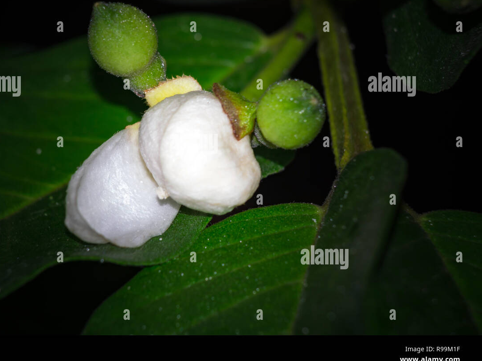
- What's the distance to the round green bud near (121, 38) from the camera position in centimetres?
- 12.5cm
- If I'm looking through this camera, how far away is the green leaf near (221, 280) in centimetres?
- 12.9cm
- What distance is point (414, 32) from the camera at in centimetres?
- 15.0cm
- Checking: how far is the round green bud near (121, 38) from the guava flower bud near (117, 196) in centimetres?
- 2.4cm
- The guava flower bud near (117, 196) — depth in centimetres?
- 12.6cm
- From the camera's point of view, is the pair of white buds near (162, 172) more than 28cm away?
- no
